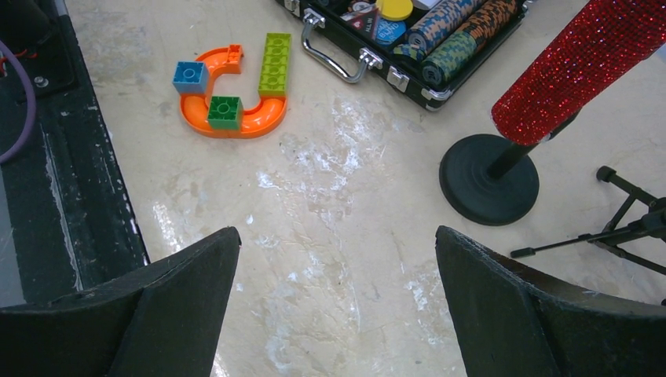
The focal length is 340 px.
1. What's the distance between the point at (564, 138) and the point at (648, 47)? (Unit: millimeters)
294 mm
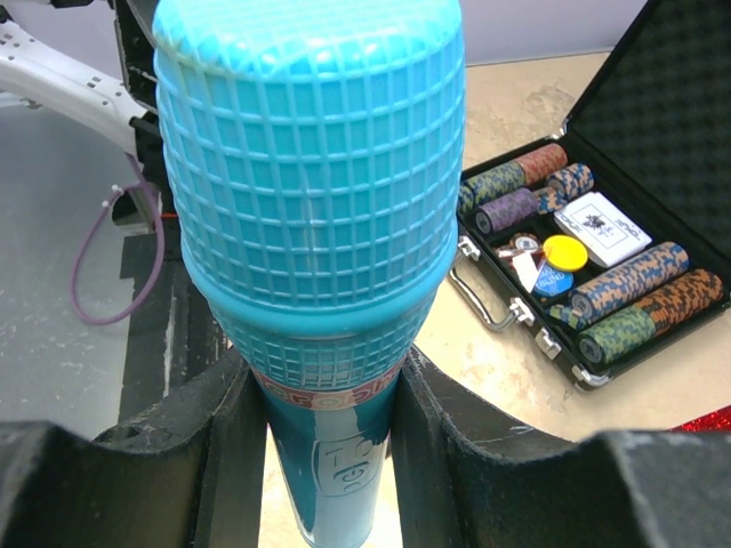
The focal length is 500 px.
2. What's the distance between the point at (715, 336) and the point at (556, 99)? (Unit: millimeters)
413 mm
